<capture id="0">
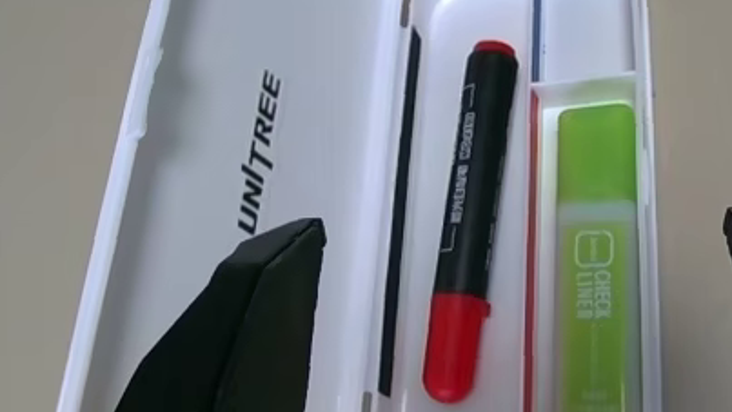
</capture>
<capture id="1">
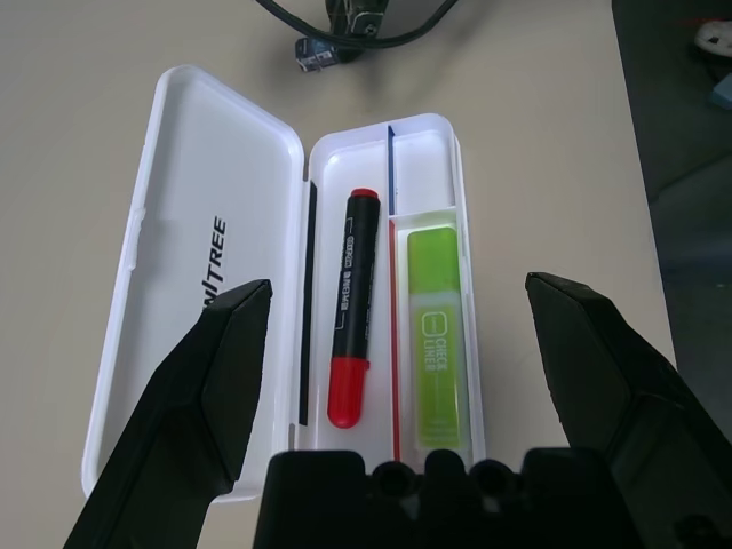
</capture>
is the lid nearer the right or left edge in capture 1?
Left

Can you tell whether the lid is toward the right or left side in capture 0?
Right

